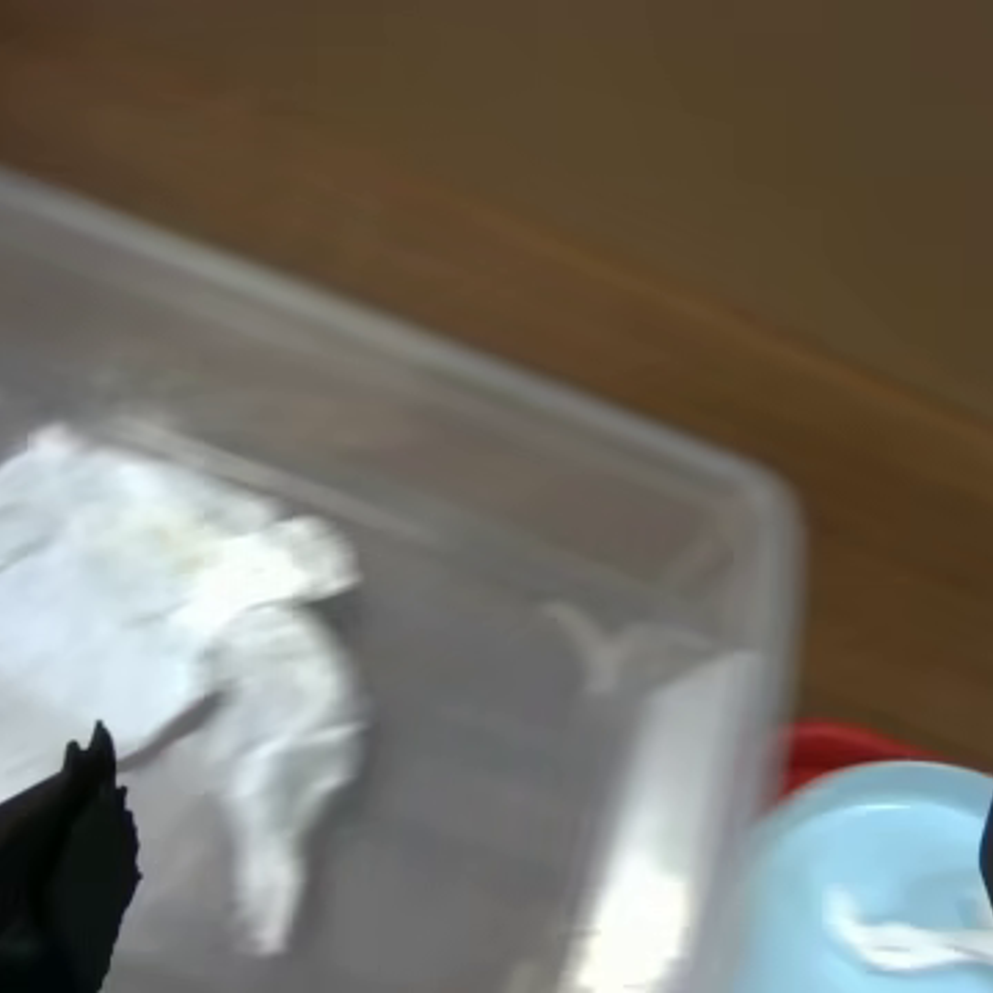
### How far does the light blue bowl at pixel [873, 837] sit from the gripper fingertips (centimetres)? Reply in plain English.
Measured at the fingertips, my distance to the light blue bowl is 25.5 cm.

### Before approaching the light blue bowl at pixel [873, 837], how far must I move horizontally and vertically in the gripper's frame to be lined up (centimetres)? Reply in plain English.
The alignment correction needed for the light blue bowl at pixel [873, 837] in gripper coordinates is 11.0 cm to the right and 16.9 cm down.

